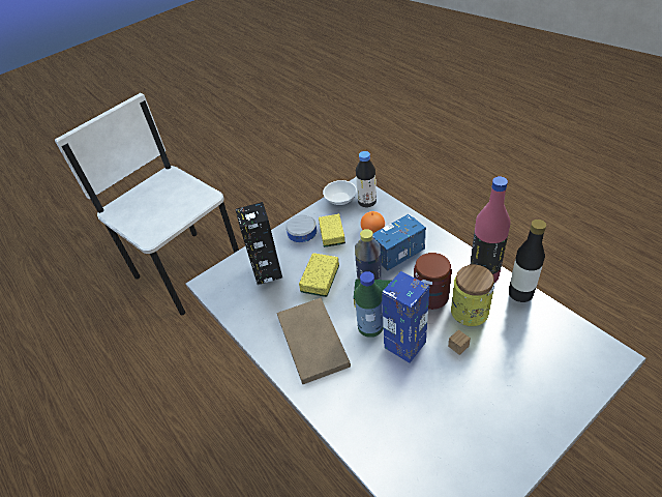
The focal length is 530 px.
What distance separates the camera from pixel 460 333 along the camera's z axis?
1179 mm

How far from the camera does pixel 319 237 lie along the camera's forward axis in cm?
148.1

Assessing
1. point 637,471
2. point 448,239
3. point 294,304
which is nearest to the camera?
point 294,304

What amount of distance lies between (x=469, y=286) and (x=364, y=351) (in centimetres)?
27.9

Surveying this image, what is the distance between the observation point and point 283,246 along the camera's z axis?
1.47m

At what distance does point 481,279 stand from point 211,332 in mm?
1568

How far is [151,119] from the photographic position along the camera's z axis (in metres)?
2.36

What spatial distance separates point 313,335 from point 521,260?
501 millimetres

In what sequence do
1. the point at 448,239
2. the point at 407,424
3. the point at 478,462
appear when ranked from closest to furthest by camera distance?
the point at 478,462 → the point at 407,424 → the point at 448,239

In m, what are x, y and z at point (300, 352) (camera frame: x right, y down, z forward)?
(-0.070, 0.237, 1.200)

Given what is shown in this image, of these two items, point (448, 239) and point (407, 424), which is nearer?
point (407, 424)

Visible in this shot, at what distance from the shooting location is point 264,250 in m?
1.30

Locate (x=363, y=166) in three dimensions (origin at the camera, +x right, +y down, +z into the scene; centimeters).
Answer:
(9.0, -22.7, 145.4)

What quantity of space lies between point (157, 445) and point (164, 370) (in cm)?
34.2

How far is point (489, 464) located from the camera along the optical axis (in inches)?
39.76

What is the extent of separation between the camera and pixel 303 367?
1173 millimetres

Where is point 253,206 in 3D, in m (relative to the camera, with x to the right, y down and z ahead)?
(-0.187, -0.102, 1.276)

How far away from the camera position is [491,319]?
123.7 cm

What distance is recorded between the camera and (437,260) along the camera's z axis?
1223mm

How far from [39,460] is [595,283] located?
8.109 feet

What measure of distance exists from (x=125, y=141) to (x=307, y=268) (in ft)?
4.54

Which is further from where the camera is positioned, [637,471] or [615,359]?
[637,471]

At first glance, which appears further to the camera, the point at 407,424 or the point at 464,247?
the point at 464,247
